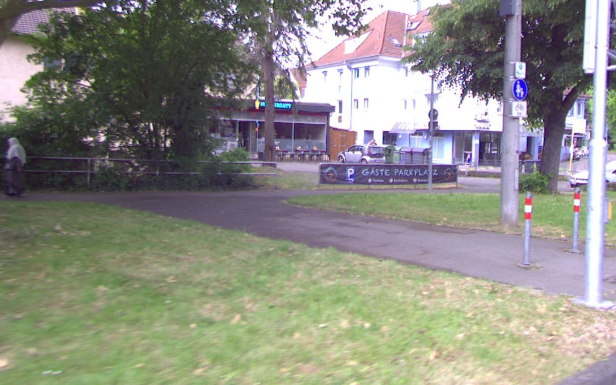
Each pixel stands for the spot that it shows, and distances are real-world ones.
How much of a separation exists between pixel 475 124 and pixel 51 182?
3191cm

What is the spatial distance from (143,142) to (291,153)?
2016 centimetres

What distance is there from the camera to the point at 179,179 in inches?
760

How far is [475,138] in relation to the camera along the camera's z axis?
41708 millimetres

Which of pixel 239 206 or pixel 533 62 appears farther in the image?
pixel 533 62

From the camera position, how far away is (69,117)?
1675cm

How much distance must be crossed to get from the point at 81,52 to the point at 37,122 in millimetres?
2663

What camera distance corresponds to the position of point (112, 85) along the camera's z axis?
20.3m

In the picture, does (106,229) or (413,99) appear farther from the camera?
(413,99)

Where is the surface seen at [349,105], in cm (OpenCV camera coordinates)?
(389, -786, 5068)

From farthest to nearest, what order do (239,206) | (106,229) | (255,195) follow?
1. (255,195)
2. (239,206)
3. (106,229)

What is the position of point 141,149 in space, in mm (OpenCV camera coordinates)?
(-5538, -1406, 18254)

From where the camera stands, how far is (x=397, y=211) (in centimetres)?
1269

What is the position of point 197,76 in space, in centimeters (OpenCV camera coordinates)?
(-366, -370, 1791)

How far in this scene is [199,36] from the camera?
1862 cm

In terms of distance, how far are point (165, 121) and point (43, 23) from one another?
15.9ft

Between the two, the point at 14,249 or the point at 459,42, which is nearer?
the point at 14,249

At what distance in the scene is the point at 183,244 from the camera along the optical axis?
7.60 meters

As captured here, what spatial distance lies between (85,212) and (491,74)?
13853mm

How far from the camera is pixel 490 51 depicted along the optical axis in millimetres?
19057

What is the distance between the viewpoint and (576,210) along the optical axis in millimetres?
12878

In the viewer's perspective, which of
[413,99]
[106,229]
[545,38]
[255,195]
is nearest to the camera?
[106,229]

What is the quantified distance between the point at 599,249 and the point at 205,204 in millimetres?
9042
